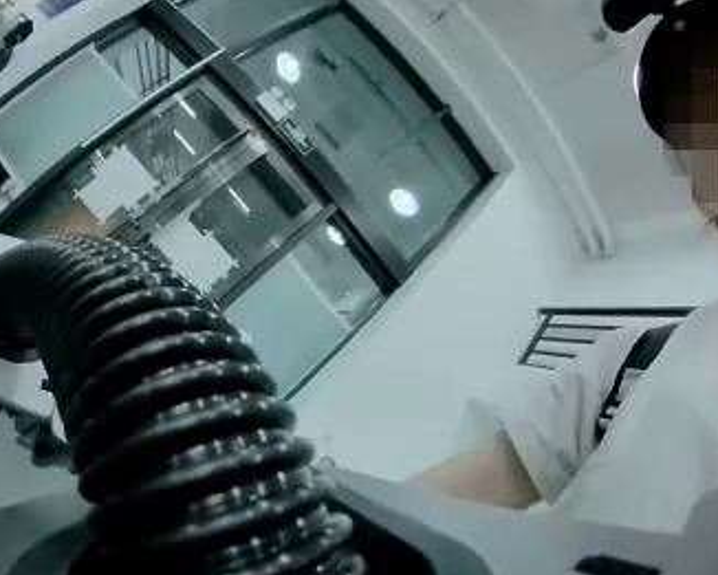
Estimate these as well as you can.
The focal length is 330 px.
**Question:** how far away is the spot at x=82, y=120 from the camera in this shot
Round it.
**Answer:** Approx. 2.0 metres.

**Question:** Find the distance between the spot at x=364, y=109 and the camera. Round it.
**Answer:** Approx. 3.4 metres.

**Question:** Does the spot at x=423, y=377 fall at a range of less than 7 metres from the camera? Answer yes or no.
**Answer:** Yes.

**Question:** Work out how far the spot at x=210, y=166 is from the camera's viewpoint. Round it.
**Answer:** Approx. 2.5 metres.

**Question:** How much distance lies between the spot at x=364, y=109 and the spot at x=423, y=377, point to point? Round it.
**Answer:** Approx. 2.7 metres.

**Question:** Any idea how far the spot at x=82, y=120 is from the spot at x=210, y=166? Round it.
**Answer:** Approx. 1.2 metres.

**Question:** Report the depth value at the spot at x=507, y=373. Round it.
**Answer:** Approx. 3.5 metres.

**Question:** Is the spot at x=441, y=309 out past 1 metre from the camera? Answer yes or no.
**Answer:** Yes.

